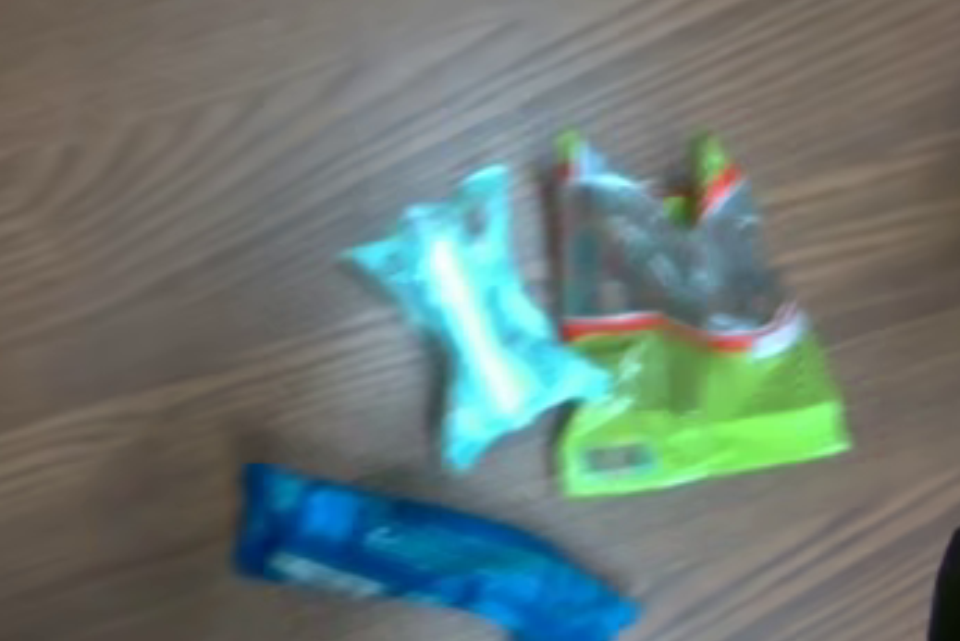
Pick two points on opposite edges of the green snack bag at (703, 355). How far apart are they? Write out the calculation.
True span ≈ 16.0 cm
Endpoints: (703, 140), (703, 478)
Span in pixels = 478 - 140 = 338 px
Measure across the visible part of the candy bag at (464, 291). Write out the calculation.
True span ≈ 10.7 cm
Endpoints: (424, 207), (527, 422)
Span in pixels = √((527 - 424)² + (422 - 207)²) = 238 px
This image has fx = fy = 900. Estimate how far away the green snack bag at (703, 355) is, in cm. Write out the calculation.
Distance from the camera = focal length · true span / span in pixels = 900 · 16.0 / 338 = 42.6 cm
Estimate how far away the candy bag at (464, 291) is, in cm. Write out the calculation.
Distance from the camera = focal length · true span / span in pixels = 900 · 10.7 / 238 = 40.5 cm
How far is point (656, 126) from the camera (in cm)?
46.0
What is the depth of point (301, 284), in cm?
43.8
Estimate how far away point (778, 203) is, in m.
0.462
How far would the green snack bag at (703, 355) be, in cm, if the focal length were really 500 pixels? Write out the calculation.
Distance from the camera = focal length · true span / span in pixels = 500 · 16.0 / 338 = 23.7 cm
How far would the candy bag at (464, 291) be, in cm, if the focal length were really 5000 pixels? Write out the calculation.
Distance from the camera = focal length · true span / span in pixels = 5000 · 10.7 / 238 = 224.8 cm
